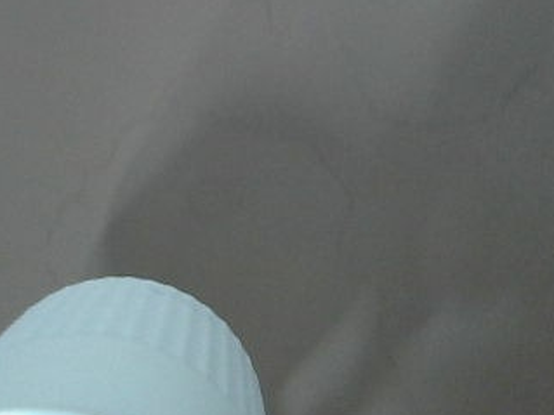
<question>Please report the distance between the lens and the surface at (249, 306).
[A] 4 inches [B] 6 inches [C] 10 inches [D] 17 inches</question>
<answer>[C]</answer>
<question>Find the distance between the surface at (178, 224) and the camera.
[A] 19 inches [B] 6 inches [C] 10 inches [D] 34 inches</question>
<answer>[C]</answer>
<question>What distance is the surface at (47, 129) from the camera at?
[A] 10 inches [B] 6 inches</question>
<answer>[A]</answer>
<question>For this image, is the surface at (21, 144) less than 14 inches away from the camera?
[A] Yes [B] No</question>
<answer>[A]</answer>
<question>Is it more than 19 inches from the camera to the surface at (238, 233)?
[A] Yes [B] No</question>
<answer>[B]</answer>
